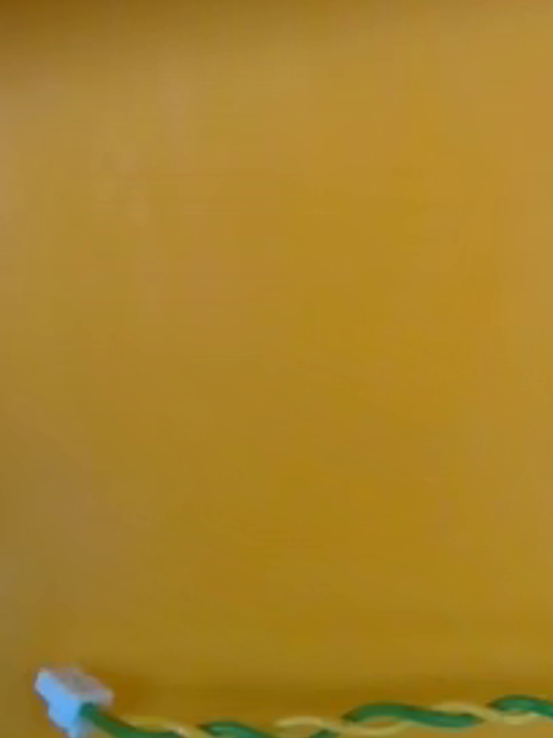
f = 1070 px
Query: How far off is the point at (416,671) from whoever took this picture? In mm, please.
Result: It's about 88mm away.
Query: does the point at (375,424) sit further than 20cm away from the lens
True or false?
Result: false
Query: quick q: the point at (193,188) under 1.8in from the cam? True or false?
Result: false
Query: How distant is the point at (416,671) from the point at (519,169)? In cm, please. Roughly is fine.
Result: Just about 4cm.
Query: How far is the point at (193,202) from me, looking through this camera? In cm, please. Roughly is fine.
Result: 8cm from the camera.
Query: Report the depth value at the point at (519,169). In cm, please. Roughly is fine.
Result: It's 8cm away.
